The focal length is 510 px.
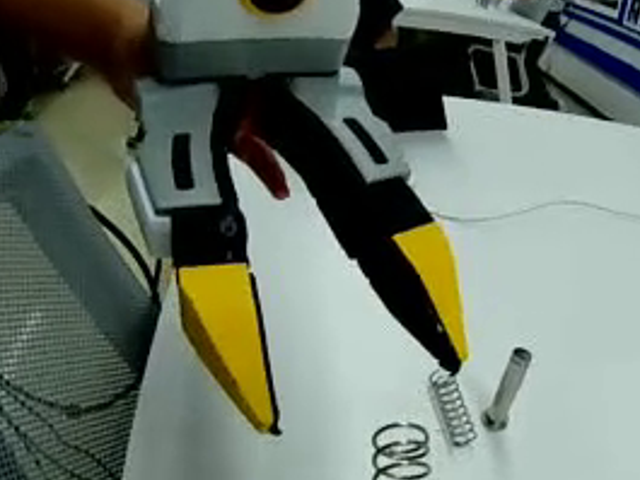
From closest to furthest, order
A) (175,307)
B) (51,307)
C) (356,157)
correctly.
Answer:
(356,157) → (51,307) → (175,307)

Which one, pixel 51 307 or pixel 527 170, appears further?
pixel 527 170

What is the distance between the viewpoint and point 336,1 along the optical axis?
0.564 feet

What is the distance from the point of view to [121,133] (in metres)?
2.638

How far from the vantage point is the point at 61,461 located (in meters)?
0.253

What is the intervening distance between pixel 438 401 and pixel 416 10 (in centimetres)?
201.4

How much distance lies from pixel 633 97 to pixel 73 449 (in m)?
3.735

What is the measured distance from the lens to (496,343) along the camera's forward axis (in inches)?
13.16

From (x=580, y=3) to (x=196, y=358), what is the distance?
4485 mm

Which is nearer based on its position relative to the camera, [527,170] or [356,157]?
[356,157]

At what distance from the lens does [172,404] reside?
28.3 cm

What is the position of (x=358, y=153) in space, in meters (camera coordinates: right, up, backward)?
(0.013, 0.031, -0.177)

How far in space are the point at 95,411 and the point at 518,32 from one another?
2.199 meters

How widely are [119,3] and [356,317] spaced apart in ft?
0.833

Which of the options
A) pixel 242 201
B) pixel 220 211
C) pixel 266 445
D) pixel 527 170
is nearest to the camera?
pixel 220 211

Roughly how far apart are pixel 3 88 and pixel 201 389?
3464 mm

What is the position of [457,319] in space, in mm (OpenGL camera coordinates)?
(43, -25, -154)

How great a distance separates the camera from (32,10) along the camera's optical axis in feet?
0.794

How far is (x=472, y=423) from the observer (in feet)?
0.874

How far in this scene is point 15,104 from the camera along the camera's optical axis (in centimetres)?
291.7

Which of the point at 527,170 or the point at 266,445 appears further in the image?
the point at 527,170

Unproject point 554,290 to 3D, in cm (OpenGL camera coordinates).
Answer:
(19.3, -4.0, -38.9)

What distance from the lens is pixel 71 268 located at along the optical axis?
0.307m
